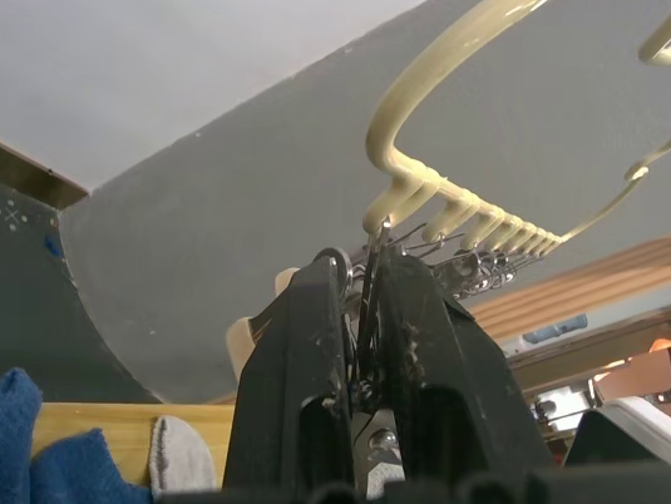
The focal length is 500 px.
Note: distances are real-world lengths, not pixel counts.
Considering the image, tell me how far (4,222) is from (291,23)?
2.139 ft

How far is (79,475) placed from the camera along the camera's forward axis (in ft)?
0.875

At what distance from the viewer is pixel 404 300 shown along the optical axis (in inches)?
3.08

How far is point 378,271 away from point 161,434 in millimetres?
314

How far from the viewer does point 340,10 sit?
84.6cm

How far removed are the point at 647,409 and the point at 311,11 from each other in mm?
806

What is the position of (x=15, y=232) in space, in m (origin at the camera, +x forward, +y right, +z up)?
(0.920, -0.616, 0.038)

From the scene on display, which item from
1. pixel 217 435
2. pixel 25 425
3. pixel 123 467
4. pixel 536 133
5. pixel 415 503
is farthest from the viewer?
pixel 536 133

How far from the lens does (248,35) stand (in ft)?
2.757

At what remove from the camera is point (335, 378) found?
66mm

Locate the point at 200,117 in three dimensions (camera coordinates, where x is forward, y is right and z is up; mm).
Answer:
(973, -272, 271)

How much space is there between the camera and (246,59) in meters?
0.885

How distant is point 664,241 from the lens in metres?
0.503

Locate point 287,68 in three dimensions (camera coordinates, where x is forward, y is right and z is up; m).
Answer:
(0.927, -0.091, 0.351)

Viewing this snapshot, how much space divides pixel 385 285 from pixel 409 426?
26mm

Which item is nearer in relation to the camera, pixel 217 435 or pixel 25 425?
pixel 25 425

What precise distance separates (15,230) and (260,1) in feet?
2.063

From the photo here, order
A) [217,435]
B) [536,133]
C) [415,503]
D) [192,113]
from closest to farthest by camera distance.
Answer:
[415,503]
[217,435]
[536,133]
[192,113]

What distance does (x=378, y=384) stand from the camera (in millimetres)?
89

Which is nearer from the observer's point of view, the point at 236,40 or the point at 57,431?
the point at 57,431

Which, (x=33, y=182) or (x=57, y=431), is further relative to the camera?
(x=33, y=182)

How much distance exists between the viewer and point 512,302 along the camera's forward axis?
0.523 metres

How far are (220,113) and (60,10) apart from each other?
1.085 ft
